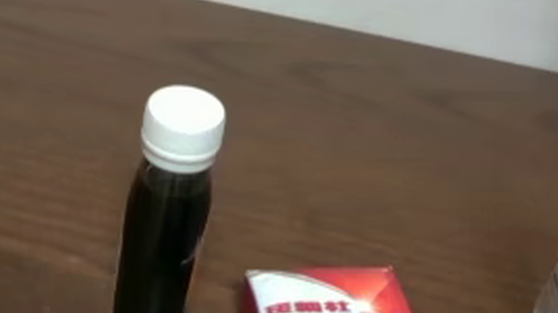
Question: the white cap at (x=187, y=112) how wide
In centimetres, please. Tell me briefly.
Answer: Close to 2.8 centimetres.

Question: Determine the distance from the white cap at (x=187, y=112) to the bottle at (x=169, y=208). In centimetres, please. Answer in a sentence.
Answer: It comes to 3.8 centimetres.

